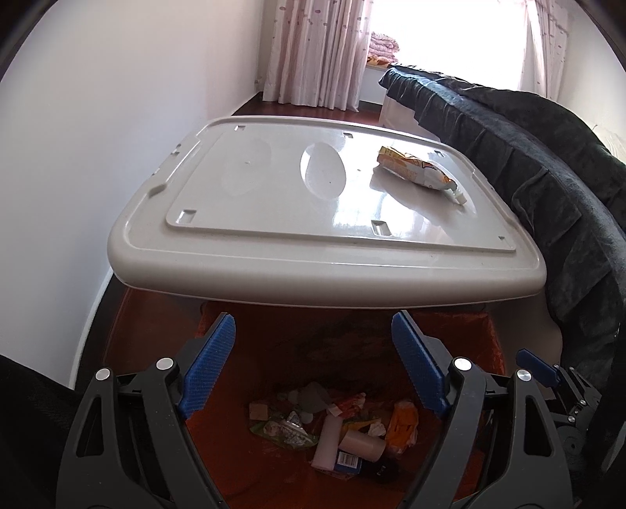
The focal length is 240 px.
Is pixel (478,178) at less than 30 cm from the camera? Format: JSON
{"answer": false}
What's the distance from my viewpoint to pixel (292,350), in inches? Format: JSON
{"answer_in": 12.3}
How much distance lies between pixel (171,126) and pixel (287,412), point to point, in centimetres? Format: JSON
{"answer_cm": 91.5}
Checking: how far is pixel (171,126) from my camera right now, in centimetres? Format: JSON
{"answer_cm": 65.0}
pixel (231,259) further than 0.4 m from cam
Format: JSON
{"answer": false}
